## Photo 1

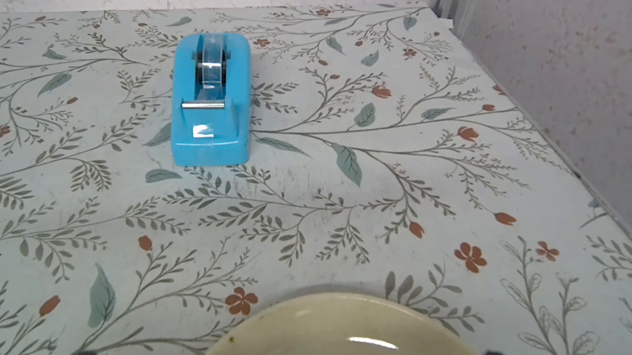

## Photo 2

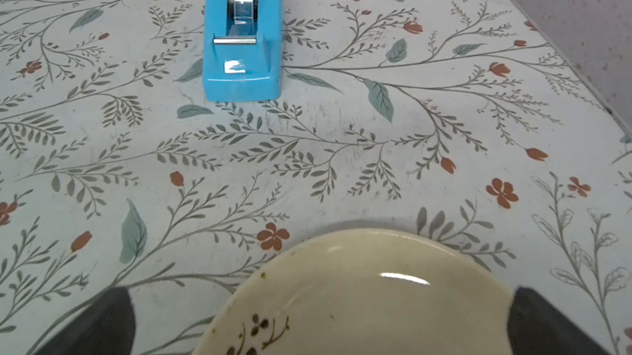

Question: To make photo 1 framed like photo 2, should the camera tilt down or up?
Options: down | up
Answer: down

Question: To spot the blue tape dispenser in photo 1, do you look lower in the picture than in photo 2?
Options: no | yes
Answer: yes

